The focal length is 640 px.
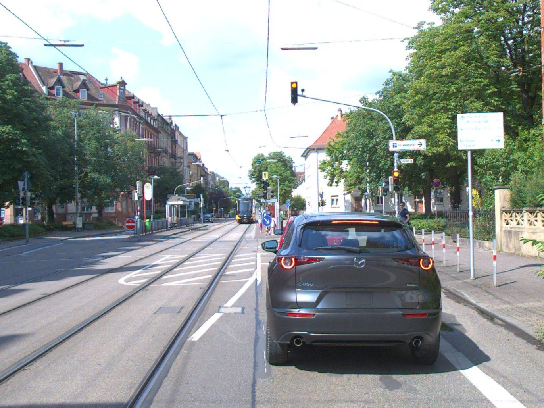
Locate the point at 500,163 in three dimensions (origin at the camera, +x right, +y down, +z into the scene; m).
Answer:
(7.60, -1.30, 20.86)

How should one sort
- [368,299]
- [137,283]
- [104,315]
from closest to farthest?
[368,299]
[104,315]
[137,283]

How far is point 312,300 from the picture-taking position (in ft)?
19.5

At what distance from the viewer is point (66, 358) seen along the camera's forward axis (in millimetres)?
7037

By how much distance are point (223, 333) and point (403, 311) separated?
304 centimetres

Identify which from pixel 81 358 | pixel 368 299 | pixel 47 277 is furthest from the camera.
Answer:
pixel 47 277

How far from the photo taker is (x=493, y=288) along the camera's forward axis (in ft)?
39.7

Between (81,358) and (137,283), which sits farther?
(137,283)

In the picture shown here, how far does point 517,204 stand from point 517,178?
83 centimetres

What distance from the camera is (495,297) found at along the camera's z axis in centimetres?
1143

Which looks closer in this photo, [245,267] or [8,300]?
[8,300]

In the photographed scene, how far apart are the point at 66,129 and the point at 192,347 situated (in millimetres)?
62587

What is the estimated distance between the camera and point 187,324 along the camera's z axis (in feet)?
29.8

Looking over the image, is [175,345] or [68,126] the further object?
[68,126]

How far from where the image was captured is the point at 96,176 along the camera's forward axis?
2460 inches

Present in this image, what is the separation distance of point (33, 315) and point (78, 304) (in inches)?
45.9

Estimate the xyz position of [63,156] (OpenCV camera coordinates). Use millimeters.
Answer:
(-17476, -3768, 55383)

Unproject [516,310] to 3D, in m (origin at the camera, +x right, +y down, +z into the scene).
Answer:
(3.94, 1.65, 10.07)

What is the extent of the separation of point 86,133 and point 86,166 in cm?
913

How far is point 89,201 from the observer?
72281mm

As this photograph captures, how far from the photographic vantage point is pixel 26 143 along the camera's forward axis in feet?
150

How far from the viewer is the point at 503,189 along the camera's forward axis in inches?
804

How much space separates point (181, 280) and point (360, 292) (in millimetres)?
9280
